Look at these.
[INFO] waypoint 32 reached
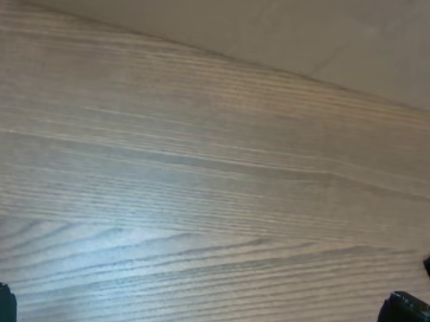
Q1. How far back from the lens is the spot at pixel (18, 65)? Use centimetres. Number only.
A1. 41.8

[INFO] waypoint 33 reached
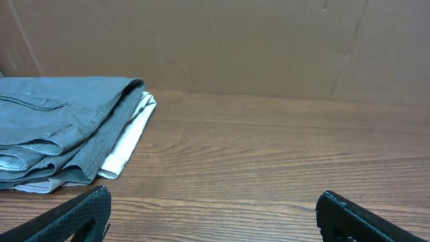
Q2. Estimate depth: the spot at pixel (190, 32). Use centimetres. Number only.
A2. 53.0

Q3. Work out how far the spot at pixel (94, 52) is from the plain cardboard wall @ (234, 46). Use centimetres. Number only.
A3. 35.4

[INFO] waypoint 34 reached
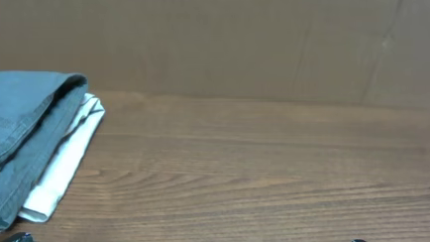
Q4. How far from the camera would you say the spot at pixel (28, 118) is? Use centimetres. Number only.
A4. 33.8

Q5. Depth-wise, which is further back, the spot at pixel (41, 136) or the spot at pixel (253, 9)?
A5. spot at pixel (253, 9)

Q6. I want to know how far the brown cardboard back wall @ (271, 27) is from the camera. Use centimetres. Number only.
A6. 57.1

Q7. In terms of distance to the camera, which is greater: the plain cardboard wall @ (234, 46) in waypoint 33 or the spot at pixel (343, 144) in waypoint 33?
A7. plain cardboard wall @ (234, 46) in waypoint 33

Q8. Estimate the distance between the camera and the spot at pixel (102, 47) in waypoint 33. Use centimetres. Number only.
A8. 54.2

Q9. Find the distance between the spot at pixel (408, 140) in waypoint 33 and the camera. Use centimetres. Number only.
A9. 47.9

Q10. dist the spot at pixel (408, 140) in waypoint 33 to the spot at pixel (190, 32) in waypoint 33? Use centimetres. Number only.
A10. 55.7

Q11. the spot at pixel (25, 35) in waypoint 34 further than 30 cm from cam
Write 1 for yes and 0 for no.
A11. 1

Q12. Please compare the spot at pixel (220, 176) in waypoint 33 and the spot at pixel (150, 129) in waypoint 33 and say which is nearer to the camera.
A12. spot at pixel (220, 176) in waypoint 33

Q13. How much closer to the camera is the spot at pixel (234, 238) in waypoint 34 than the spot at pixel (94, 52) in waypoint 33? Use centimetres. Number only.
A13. 23.1

